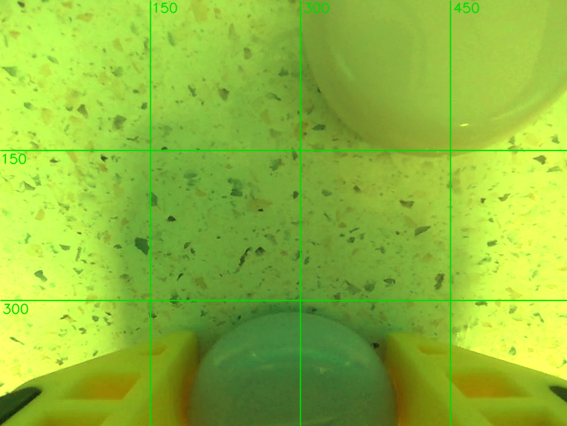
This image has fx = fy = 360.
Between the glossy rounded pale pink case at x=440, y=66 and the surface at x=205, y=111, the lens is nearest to the glossy rounded pale pink case at x=440, y=66.
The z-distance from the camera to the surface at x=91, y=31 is 0.075 m.
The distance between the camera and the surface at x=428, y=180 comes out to 0.081 m.
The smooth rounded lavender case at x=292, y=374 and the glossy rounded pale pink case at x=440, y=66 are 0.064 m apart.
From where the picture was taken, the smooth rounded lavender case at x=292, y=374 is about 0.074 m away.
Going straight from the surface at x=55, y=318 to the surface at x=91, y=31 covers 0.069 m.
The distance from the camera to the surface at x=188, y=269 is 0.088 m.
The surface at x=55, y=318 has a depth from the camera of 0.092 m.
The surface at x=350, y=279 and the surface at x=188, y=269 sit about 0.039 m from each other.
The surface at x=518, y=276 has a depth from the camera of 0.087 m.
